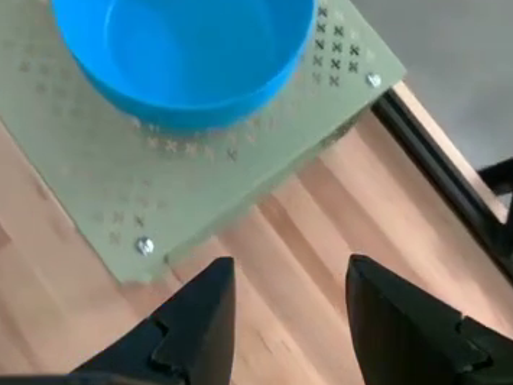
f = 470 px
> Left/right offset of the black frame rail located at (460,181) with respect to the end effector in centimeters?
17.7 to the right
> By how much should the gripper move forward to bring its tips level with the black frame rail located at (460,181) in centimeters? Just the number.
29.9
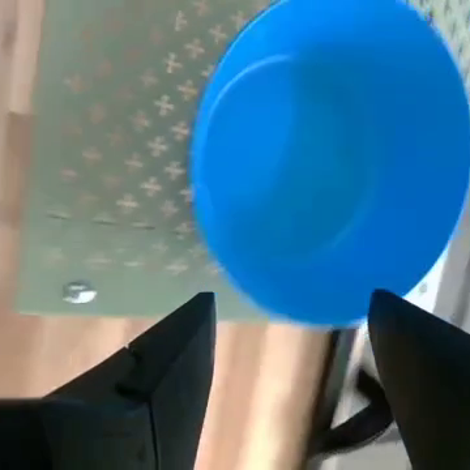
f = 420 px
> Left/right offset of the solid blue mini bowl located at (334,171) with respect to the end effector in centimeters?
2.6 to the right
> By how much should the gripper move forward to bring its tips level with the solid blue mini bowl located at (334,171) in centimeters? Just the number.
10.0
